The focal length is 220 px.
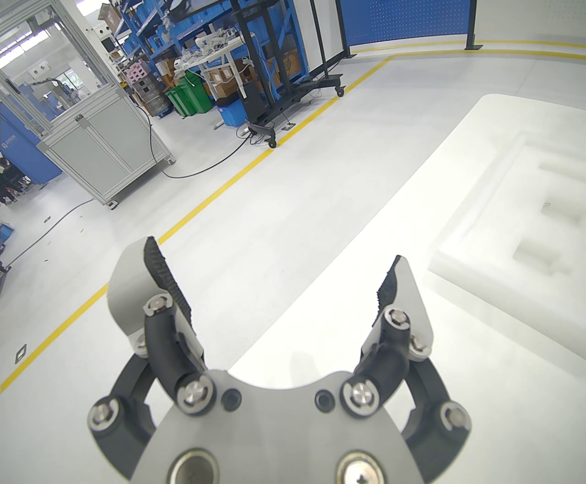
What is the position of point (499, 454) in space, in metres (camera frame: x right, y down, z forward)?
(0.197, 0.187, 0.166)

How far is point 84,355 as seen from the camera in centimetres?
118.7

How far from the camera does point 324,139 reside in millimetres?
1778

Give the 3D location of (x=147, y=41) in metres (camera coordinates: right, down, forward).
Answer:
(-2.357, -3.621, 3.587)

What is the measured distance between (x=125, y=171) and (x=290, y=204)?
2.017 meters

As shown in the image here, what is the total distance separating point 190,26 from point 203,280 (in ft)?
11.198

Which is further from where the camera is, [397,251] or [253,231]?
[253,231]

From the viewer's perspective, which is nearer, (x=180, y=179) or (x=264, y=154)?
(x=264, y=154)

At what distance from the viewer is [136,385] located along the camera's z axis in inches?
2.97

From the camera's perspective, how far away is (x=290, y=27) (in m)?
2.281

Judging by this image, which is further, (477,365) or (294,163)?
(294,163)

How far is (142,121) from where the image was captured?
7.354 ft

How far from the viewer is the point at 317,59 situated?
270.4 centimetres

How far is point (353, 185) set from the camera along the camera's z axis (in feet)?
4.379

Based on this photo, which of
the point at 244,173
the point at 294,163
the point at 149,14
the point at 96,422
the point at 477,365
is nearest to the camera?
the point at 96,422

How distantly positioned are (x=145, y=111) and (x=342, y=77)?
4395 mm

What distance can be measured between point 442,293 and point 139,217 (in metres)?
2.308

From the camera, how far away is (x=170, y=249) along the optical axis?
1.533 metres

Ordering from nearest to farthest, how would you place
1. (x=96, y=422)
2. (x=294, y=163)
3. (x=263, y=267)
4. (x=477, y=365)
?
1. (x=96, y=422)
2. (x=477, y=365)
3. (x=263, y=267)
4. (x=294, y=163)

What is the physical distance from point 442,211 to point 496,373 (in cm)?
22.6

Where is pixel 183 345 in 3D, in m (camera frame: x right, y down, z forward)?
(-0.034, 0.035, 0.076)

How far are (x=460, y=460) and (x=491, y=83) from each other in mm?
2489

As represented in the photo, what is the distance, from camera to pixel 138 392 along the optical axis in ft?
0.246
